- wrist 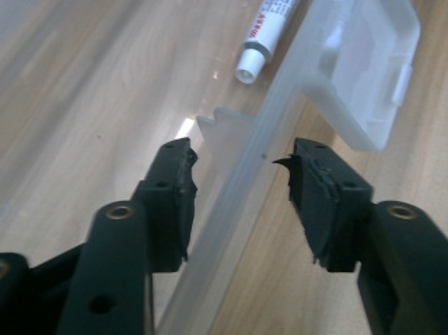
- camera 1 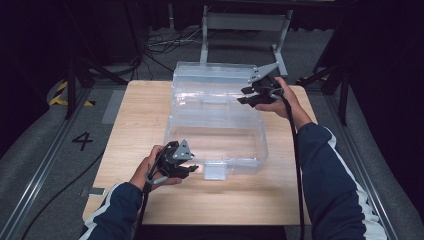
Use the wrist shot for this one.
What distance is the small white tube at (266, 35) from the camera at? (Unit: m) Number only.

0.185

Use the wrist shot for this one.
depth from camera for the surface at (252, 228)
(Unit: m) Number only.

0.166

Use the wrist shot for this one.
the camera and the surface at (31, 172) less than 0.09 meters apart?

No.

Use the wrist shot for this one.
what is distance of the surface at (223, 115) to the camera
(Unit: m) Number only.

0.193

